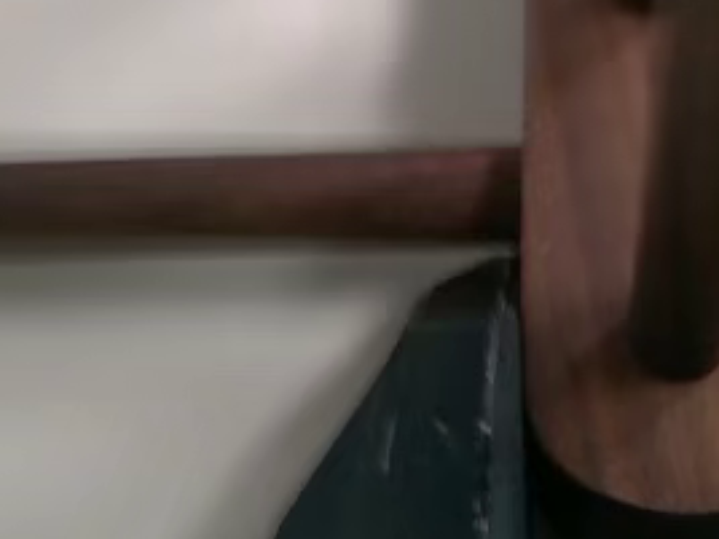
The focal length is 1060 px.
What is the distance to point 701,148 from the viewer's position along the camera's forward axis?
6.1 centimetres

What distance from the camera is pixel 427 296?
0.084 m

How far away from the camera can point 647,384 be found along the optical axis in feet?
0.254

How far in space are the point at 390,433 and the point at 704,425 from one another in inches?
0.91

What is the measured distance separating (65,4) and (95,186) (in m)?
0.034

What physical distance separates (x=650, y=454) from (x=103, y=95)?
3.04 inches

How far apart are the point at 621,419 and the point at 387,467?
19mm

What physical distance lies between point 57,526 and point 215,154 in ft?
0.128

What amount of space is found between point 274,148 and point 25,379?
0.033 meters

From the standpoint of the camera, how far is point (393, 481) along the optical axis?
6.8 centimetres

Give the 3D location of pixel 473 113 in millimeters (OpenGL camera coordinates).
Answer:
(13, 17, -116)

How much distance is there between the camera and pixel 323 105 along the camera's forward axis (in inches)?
4.68

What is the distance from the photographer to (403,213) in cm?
10.1

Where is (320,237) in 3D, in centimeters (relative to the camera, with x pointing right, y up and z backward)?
(-0.3, 0.3, -10.3)

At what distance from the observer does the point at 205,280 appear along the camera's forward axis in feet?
0.347

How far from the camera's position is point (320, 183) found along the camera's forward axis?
0.107 metres

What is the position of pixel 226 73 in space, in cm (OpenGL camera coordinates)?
(-1.5, 2.2, -12.3)

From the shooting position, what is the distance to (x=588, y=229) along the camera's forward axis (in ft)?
0.280
